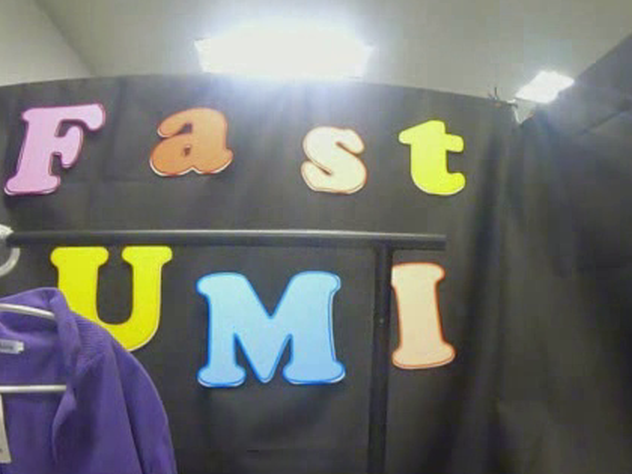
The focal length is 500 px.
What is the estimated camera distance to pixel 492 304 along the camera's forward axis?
4.032ft

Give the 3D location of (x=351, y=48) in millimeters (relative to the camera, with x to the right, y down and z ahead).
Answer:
(231, -1591, 3326)

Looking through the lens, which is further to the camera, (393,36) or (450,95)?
(393,36)

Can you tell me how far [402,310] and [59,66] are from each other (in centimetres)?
301.4

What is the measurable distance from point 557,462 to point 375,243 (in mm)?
826

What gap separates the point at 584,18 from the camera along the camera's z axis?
2563 mm

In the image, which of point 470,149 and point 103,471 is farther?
point 470,149

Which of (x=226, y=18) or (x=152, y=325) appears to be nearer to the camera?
(x=152, y=325)

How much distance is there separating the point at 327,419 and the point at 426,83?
3384 mm

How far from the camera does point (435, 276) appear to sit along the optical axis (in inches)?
49.63

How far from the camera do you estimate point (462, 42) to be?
10.151 ft

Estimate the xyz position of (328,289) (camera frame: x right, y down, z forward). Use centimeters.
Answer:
(3.2, 15.2, 122.2)

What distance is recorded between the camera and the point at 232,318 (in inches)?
46.17

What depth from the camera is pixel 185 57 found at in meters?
3.437

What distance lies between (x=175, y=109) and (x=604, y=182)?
1.202 m

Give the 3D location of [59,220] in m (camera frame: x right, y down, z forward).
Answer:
(-0.721, -0.075, 1.224)

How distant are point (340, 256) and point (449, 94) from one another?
0.753 meters

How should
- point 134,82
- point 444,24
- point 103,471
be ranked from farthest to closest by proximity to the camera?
point 444,24
point 134,82
point 103,471

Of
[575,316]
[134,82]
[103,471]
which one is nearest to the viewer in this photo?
[103,471]

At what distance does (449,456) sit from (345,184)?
0.898 meters

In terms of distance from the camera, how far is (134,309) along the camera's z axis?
1175mm

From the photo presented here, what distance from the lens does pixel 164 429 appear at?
0.543m

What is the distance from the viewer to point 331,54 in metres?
3.411
